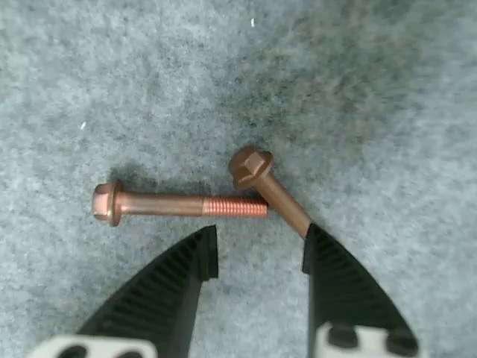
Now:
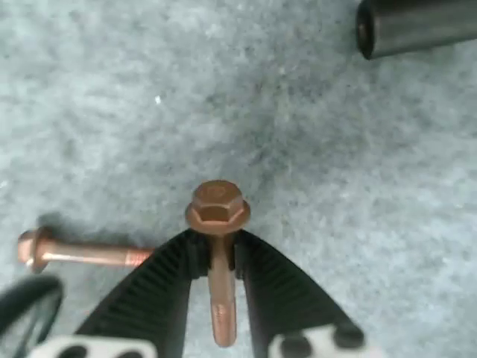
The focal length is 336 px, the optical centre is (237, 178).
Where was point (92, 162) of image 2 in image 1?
[175, 98]
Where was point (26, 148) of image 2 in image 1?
[109, 85]
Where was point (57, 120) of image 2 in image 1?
[145, 52]
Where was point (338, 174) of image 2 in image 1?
[414, 99]
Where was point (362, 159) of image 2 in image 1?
[438, 82]
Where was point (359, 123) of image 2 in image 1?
[436, 44]
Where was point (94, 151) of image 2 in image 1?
[179, 85]
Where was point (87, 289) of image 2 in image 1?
[153, 251]
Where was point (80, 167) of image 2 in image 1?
[162, 105]
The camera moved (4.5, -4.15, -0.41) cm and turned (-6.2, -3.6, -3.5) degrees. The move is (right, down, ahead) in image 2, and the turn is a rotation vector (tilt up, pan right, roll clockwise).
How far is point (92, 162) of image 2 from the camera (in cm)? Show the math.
Same point in image 1: (175, 98)
Lens distortion: small
Corrected for the turn = (175, 98) rotated by (6.2, 3.6, 3.5) degrees = (201, 56)
Parallax in x = 201 − 92 = 109 px
Pixels from centre = 201 − 237 = -36 px
Depth = (focal length × move right − pixels from centre × move ahead) / parallax = (336 × 4.5 − (-36) × (-0.41)) / 109 = (1512 − 14.76) / 109 = 1497.24 / 109 = 13.7 cm
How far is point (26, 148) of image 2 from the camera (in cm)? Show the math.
Same point in image 1: (109, 85)
Lens distortion: small
Corrected for the turn = (109, 85) rotated by (6.2, 3.6, 3.5) degrees = (135, 40)
Parallax in x = 135 − 26 = 109 px
Pixels from centre = 135 − 237 = -102 px
Depth = (focal length × move right − pixels from centre × move ahead) / parallax = (336 × 4.5 − (-102) × (-0.41)) / 109 = (1512 − 41.82) / 109 = 1470.18 / 109 = 13.5 cm
